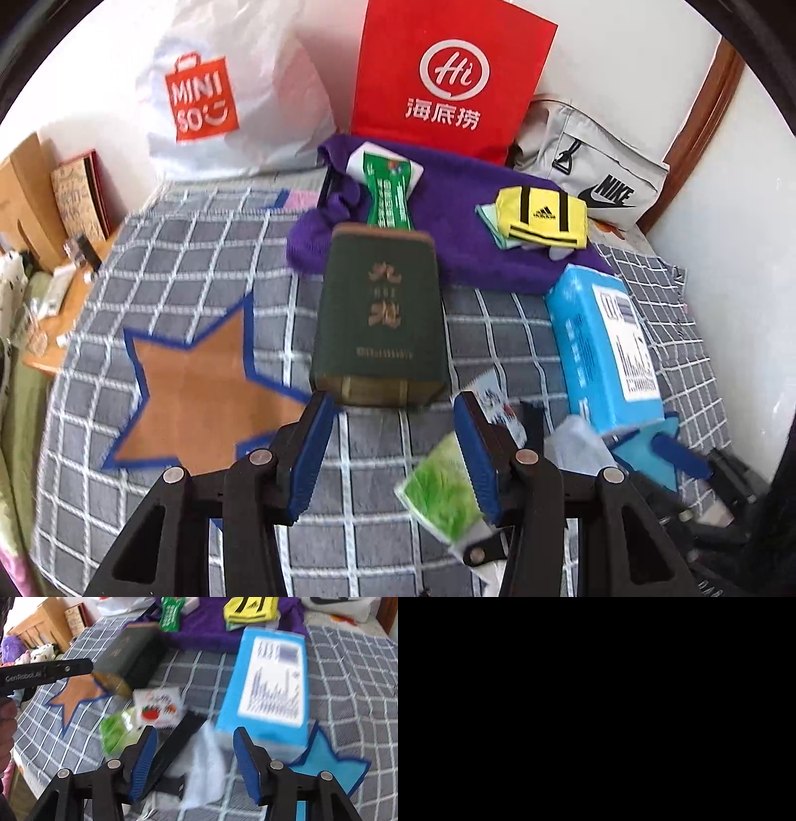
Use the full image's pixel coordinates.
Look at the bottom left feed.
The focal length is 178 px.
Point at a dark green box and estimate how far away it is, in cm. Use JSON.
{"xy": [130, 656], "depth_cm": 24.1}
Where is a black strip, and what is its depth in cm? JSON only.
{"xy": [176, 748], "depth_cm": 20.6}
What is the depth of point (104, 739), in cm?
20.4
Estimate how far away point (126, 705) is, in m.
0.263
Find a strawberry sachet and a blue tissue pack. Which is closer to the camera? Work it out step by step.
Strawberry sachet: pixel (159, 707), depth ≈ 22.5 cm
Blue tissue pack: pixel (269, 684), depth ≈ 17.1 cm
Compare the depths: 17.1 < 22.5
Answer: blue tissue pack
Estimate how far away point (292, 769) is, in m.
0.160
